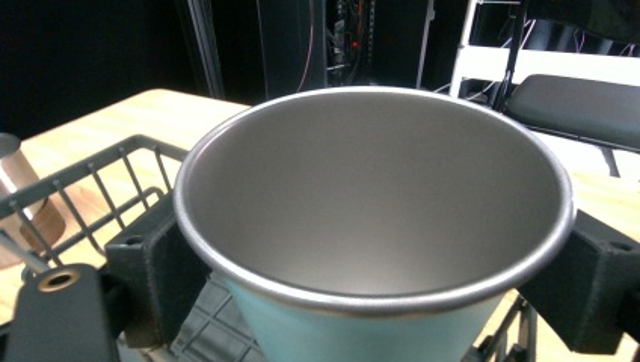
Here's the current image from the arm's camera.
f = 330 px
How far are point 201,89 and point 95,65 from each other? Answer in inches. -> about 16.8 in
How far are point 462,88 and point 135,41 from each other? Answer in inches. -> about 64.8 in
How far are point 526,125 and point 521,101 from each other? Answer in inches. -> about 2.9 in
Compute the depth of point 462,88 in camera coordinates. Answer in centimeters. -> about 187.3 cm
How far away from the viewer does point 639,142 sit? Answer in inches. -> about 28.9 in
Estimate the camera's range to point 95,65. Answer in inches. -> about 44.5 in
